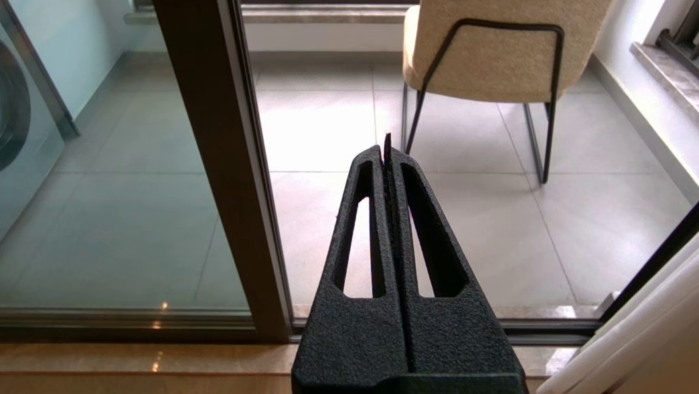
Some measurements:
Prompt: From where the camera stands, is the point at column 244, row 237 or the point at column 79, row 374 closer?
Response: The point at column 244, row 237

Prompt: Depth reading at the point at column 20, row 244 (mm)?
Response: 875 mm

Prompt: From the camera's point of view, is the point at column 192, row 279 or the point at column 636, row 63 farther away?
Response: The point at column 636, row 63

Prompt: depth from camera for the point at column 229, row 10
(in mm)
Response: 507 mm

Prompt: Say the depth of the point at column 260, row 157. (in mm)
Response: 708 mm

